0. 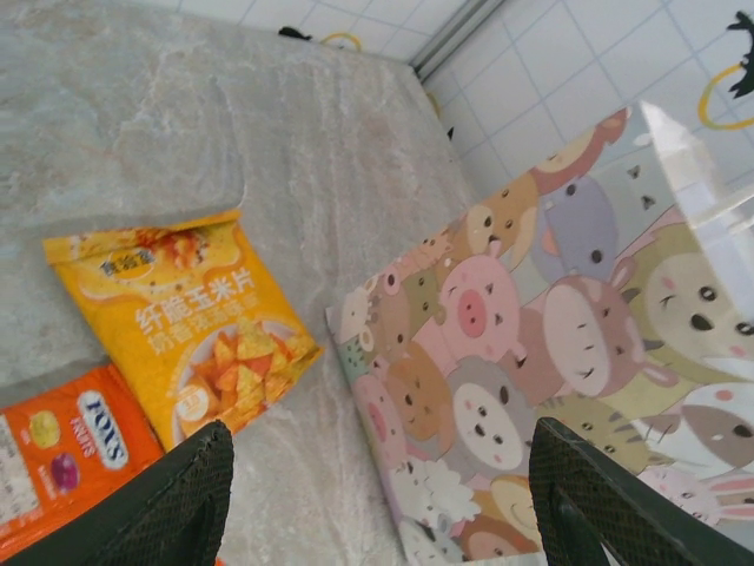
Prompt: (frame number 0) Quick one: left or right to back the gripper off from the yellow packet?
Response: Right.

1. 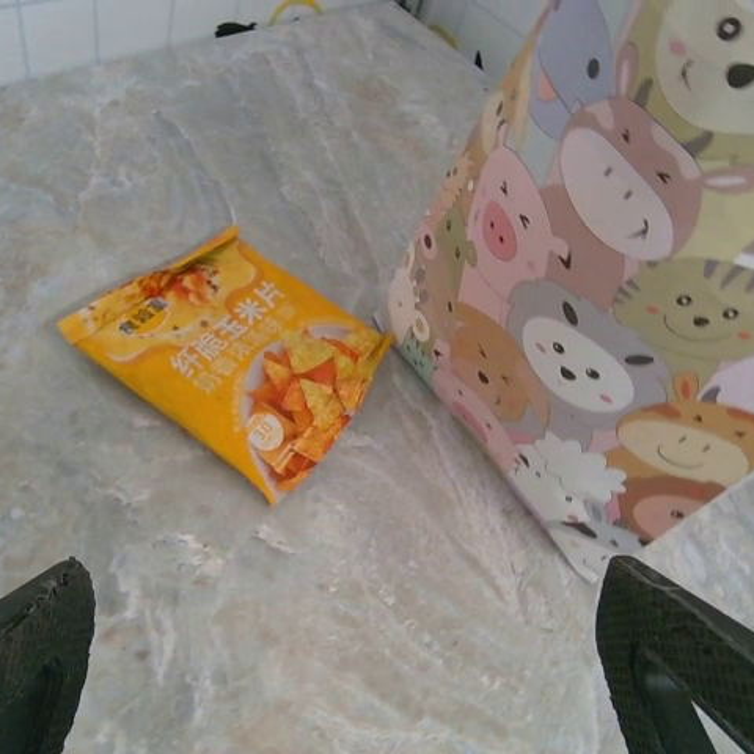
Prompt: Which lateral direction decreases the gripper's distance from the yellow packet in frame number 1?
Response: Left.

